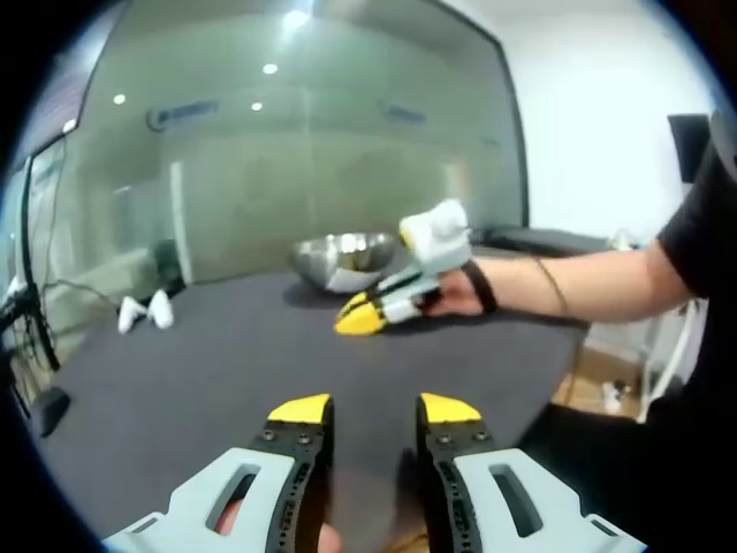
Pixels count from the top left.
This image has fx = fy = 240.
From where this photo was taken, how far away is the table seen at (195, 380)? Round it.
8 in or so.
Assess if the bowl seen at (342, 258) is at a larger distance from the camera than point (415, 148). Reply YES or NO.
NO.
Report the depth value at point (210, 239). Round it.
Around 24 in.
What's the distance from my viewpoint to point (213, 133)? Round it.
Around 20 in.
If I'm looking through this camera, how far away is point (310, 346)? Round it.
Point (310, 346) sits about 11 in away.
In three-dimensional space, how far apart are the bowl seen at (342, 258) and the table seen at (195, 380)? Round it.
About 10 in apart.
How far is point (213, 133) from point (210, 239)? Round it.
That's roughly 13 in.
